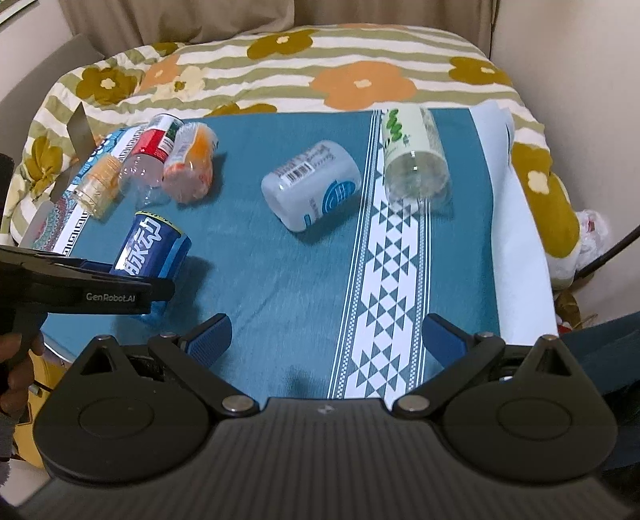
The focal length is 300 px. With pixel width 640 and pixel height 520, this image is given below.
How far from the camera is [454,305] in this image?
0.227 m

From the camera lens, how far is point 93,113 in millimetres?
833

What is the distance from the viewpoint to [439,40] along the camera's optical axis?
87.1cm

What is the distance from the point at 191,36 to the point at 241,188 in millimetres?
1527

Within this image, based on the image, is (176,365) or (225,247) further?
(225,247)

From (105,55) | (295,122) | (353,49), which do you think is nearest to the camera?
(295,122)

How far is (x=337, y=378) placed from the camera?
21.1 cm

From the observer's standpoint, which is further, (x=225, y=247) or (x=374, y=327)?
(x=225, y=247)

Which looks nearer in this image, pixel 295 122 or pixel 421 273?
pixel 421 273

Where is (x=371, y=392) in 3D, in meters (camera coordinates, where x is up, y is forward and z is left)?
(-0.107, 0.202, -0.034)

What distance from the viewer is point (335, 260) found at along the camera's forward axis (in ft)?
0.860

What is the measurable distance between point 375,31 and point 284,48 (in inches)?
13.81

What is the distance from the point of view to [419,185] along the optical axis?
0.852ft

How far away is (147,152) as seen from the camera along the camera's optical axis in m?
0.299

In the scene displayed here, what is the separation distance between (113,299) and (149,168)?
225 millimetres

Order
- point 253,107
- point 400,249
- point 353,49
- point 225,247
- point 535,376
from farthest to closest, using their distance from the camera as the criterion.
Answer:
point 353,49, point 253,107, point 225,247, point 400,249, point 535,376

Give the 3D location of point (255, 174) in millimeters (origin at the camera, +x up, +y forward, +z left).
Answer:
(85, 329, 79)

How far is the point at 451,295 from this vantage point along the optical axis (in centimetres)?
23.1

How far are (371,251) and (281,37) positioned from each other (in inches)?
41.56

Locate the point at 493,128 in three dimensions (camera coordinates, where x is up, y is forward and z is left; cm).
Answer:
(14.7, 30.3, -20.7)

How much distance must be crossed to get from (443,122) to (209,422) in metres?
0.404

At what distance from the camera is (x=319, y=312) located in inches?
9.43

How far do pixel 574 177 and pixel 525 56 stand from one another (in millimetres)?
496
